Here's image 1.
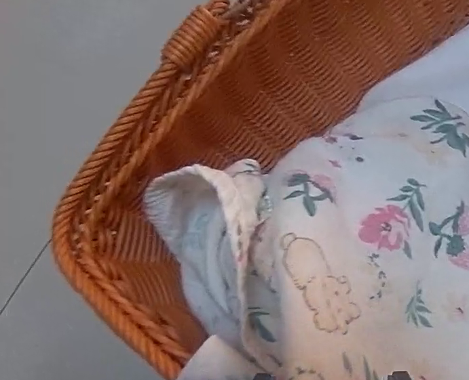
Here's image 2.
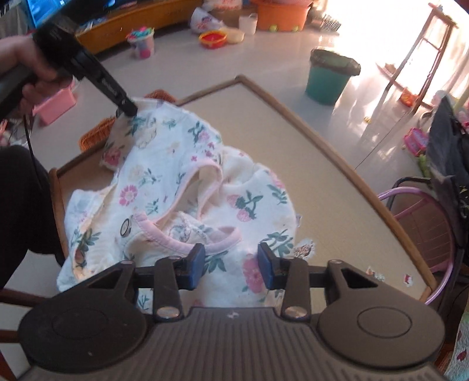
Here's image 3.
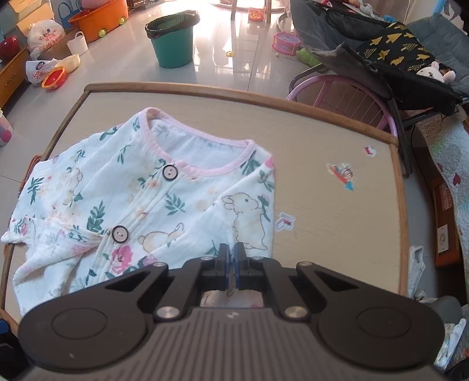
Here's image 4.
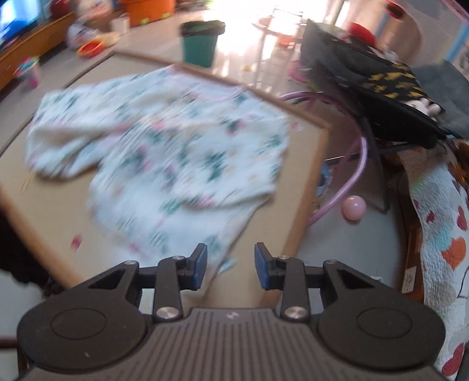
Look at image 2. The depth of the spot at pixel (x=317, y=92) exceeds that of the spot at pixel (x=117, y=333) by 947 millimeters.
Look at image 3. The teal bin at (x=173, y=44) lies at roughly 835 millimeters from the camera.
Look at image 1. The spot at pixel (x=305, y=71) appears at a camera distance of 292 millimeters.
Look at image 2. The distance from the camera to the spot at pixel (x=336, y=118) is 988 millimeters.
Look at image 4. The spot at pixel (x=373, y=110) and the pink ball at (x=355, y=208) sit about 415 millimeters from each other.
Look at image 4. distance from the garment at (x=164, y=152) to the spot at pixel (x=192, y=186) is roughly 58 millimeters
